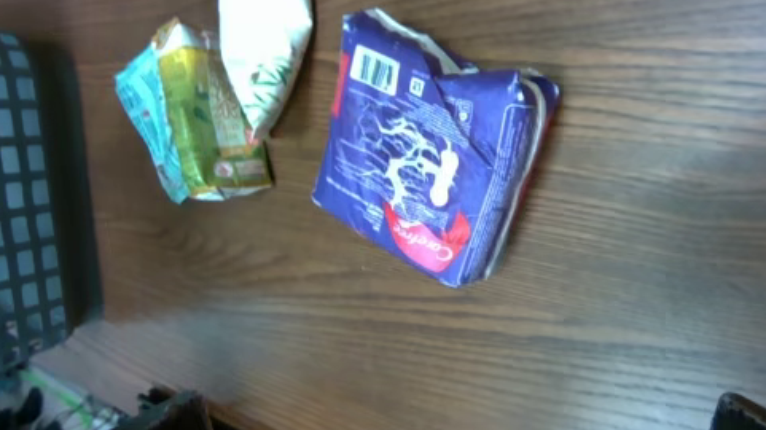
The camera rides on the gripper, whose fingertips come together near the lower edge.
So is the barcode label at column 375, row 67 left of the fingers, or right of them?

Left, that's it.

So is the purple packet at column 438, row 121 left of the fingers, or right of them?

Left, that's it.

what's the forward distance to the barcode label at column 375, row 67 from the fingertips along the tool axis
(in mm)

The barcode label at column 375, row 67: 228 millimetres.

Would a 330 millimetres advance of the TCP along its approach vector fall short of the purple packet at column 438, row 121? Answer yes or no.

no

